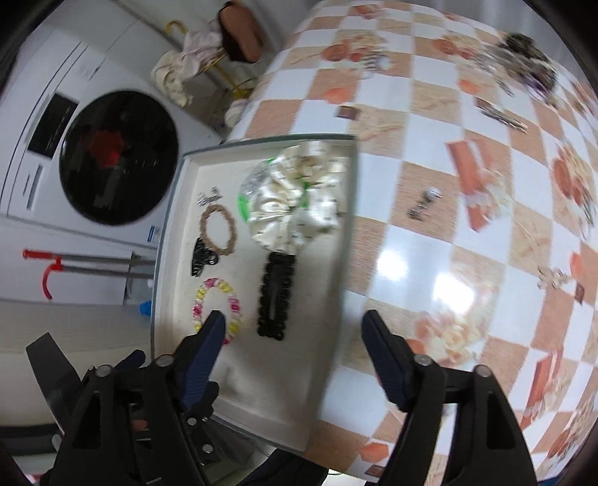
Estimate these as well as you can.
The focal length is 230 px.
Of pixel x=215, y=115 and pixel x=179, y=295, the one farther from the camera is pixel x=215, y=115.
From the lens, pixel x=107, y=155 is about 50.8 centimetres away.
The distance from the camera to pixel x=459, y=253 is 16.2 centimetres.
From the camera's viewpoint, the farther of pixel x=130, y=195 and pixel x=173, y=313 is pixel x=130, y=195.
